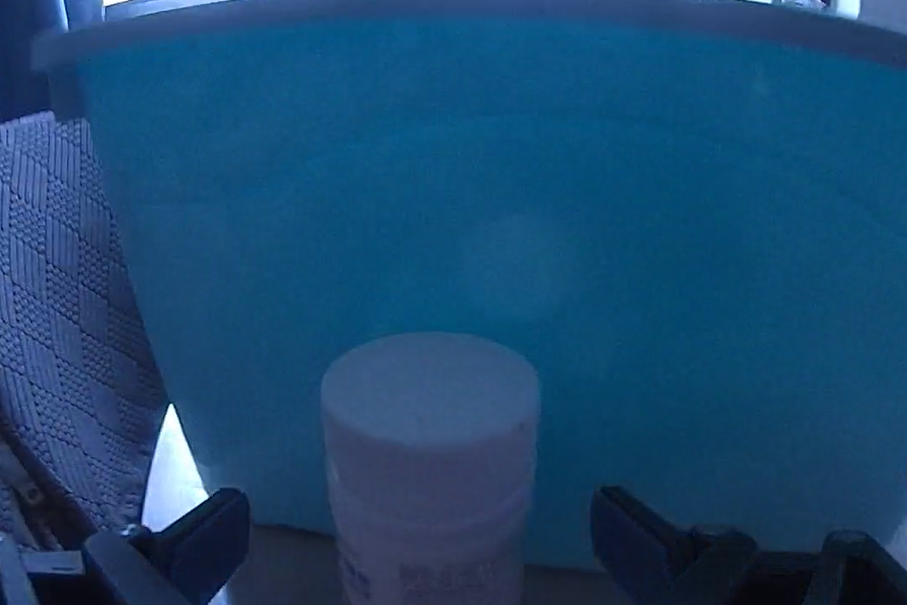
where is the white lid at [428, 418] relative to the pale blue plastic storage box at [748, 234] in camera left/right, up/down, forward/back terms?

0.071m left, 0.039m down, 0.004m back

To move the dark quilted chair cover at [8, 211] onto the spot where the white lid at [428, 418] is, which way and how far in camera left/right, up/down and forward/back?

0.475m right, 0.172m down, 0.476m back

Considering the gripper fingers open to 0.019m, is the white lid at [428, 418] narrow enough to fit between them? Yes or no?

no

